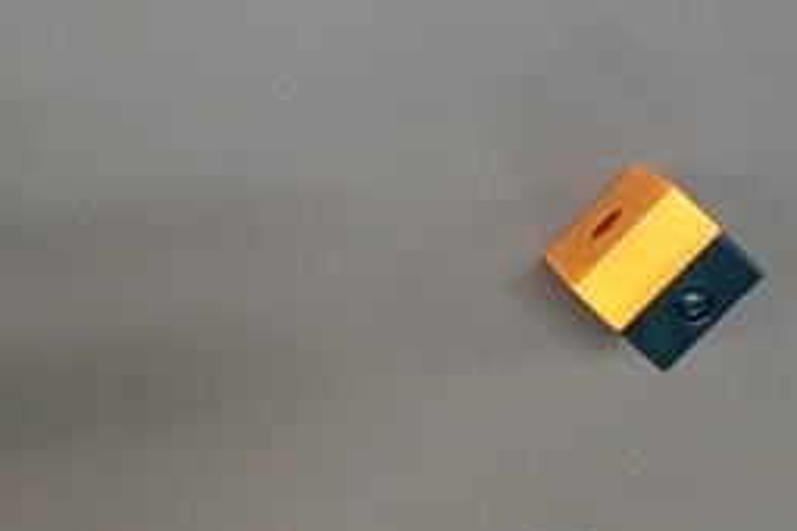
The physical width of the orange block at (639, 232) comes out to seven centimetres.
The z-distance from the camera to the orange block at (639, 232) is fifty-nine centimetres.
